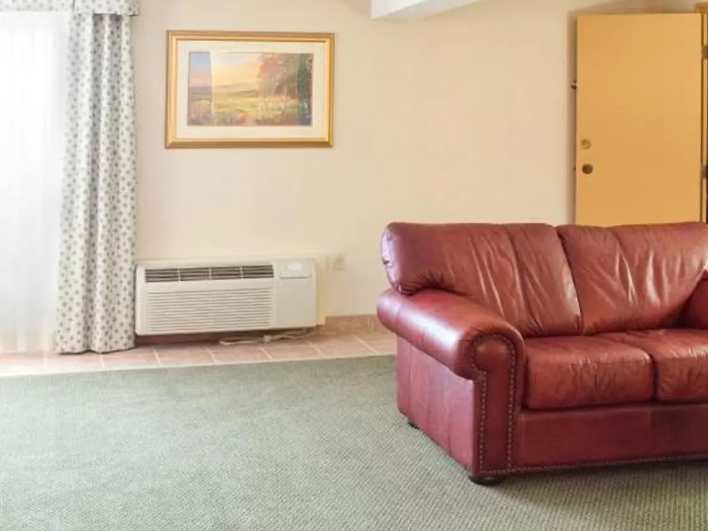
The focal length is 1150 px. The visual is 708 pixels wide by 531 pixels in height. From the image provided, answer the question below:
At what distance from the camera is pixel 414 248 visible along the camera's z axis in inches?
189

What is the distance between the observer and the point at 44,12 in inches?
257

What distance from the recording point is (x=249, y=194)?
279 inches

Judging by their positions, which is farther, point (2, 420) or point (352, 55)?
point (352, 55)

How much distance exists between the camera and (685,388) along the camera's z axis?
4.25 meters

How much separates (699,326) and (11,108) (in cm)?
397

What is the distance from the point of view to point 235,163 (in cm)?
704

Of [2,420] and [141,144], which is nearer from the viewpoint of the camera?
[2,420]

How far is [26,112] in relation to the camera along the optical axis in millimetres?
6576

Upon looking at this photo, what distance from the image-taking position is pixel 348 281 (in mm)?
7363

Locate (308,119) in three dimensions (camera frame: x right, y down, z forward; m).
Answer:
(-0.29, -0.89, 7.16)

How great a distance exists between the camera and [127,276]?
674 cm

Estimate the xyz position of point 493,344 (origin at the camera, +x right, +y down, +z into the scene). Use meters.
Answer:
(0.49, 0.28, 4.07)

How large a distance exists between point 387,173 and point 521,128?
95 cm

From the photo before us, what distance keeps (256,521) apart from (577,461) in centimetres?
123

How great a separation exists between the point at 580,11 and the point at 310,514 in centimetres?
481

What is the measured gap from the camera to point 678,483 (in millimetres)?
4173

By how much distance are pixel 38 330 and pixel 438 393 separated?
3110 millimetres

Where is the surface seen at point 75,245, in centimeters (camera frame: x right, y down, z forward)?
(-162, -11, 661)

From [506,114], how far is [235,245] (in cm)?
195
